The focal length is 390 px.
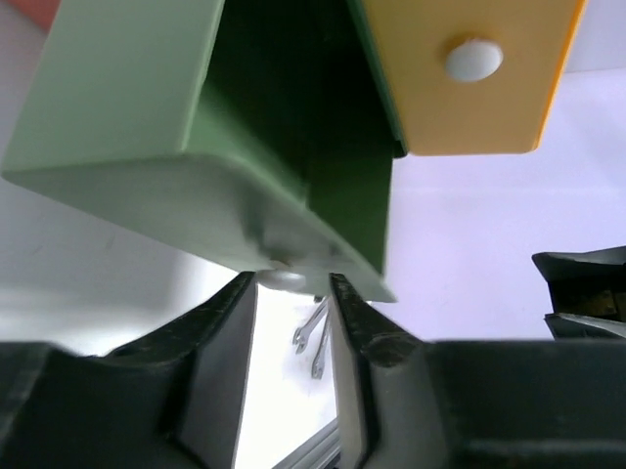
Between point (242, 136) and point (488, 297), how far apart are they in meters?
0.730

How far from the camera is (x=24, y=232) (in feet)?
0.571

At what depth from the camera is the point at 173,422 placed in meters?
0.061

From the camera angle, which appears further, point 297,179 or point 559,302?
point 559,302

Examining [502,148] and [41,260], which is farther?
[502,148]

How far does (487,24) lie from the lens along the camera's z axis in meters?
0.143

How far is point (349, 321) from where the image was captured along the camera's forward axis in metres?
0.094

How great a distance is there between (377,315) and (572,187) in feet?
2.745

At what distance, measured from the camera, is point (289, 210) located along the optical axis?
9.8 cm

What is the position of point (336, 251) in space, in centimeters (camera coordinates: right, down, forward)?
(1.1, 0.5, 13.2)

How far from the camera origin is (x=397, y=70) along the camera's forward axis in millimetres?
175

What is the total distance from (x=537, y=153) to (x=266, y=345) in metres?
0.711

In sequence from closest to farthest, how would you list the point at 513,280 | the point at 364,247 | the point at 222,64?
the point at 222,64 → the point at 364,247 → the point at 513,280

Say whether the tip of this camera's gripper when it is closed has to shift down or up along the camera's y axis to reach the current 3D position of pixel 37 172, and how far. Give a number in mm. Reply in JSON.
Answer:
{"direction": "up", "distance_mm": 32}

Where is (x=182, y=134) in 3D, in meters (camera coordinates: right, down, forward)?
(-0.024, -0.020, 0.073)

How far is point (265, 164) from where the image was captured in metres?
0.220

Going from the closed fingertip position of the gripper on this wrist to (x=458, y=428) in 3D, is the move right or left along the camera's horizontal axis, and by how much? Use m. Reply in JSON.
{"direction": "right", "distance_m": 0.018}

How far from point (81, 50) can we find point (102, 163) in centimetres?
3.1

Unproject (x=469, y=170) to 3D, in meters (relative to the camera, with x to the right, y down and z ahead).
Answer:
(0.356, -0.148, 0.833)

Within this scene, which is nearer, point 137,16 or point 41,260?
point 137,16

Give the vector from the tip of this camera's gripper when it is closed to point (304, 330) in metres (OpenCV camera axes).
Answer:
(0.004, 0.097, 0.323)

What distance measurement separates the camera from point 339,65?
0.278 m

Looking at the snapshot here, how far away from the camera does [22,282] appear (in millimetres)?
174

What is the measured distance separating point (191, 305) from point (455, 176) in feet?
2.366

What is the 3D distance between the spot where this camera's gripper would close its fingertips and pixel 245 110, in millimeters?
100

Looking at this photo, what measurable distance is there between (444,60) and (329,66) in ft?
0.445

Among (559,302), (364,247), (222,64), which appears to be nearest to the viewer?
(222,64)
